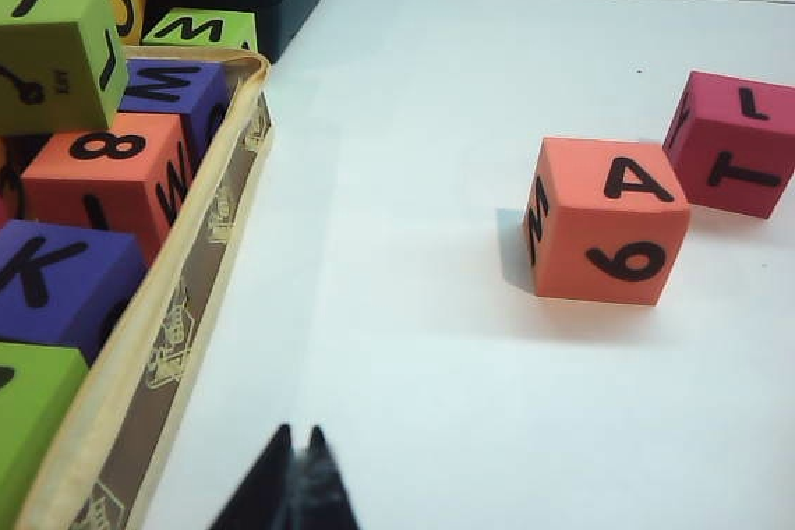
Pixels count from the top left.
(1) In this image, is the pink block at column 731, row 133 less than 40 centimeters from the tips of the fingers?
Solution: Yes.
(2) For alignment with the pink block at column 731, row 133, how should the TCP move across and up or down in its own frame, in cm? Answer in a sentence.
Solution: You'd move 18.2 centimeters right and 4.0 centimeters down.
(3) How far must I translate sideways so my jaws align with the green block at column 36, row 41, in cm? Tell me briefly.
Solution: Something like 12.2 centimeters left.
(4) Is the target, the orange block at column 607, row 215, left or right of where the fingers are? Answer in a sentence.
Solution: For the orange block at column 607, row 215, it's right.
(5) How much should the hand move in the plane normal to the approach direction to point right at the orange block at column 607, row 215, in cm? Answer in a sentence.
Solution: Move 10.4 centimeters right and 4.6 centimeters down.
